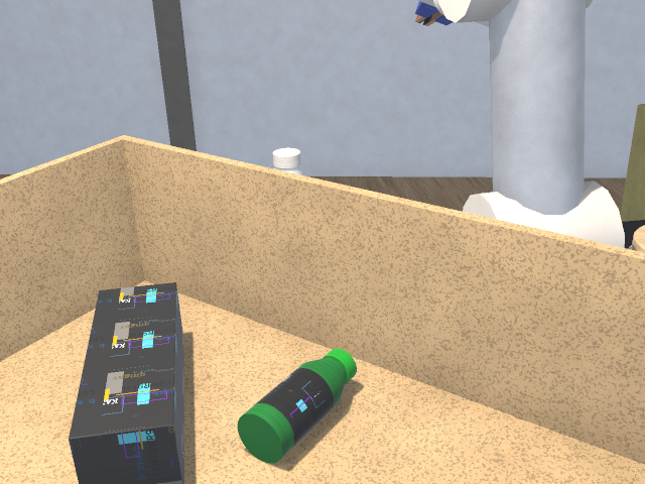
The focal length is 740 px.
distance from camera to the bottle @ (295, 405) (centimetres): 57.1
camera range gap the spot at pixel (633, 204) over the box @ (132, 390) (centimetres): 159.4
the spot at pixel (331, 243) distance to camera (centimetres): 65.6
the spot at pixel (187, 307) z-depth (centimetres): 78.5
